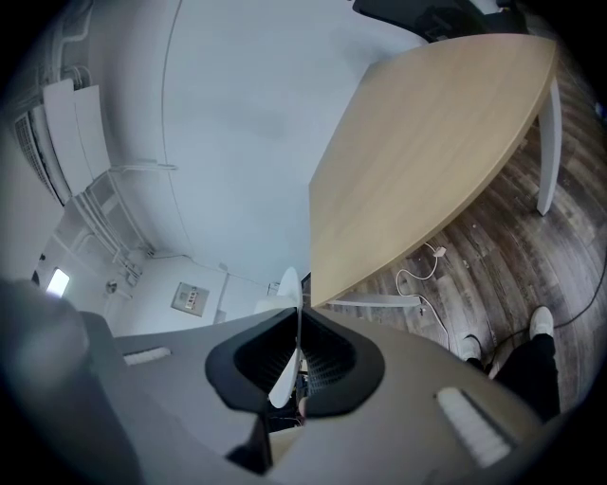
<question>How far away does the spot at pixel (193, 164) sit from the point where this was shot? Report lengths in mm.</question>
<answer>956 mm</answer>
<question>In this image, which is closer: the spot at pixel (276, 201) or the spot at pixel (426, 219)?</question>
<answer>the spot at pixel (426, 219)</answer>
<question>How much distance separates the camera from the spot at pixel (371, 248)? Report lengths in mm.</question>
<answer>328 mm</answer>
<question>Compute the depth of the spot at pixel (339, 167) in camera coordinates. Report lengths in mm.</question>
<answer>626 mm</answer>
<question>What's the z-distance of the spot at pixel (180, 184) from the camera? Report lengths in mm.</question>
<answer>1091 mm</answer>
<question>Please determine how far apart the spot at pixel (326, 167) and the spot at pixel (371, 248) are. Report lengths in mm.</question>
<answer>667 mm</answer>
